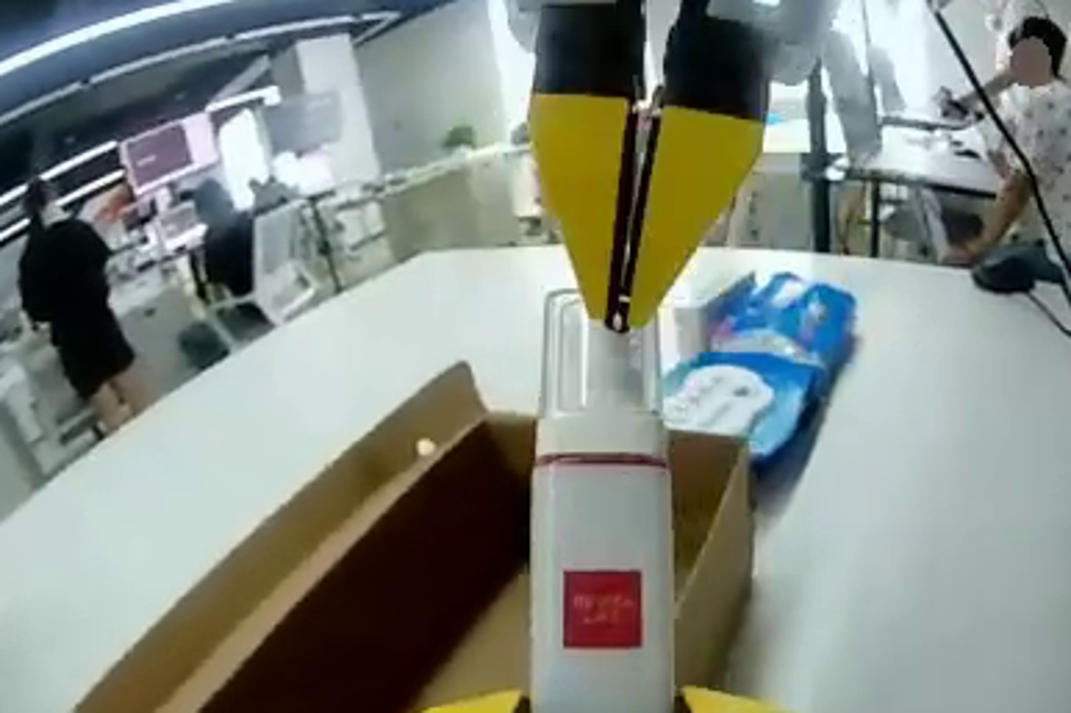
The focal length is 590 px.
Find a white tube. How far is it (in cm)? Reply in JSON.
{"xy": [603, 608], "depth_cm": 11.0}
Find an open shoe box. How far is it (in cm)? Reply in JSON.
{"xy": [295, 664], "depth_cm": 21.7}
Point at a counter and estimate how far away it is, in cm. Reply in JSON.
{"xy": [961, 525], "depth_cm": 30.9}
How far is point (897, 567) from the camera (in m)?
0.30
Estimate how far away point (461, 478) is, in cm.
31.4
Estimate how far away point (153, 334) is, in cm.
217.2
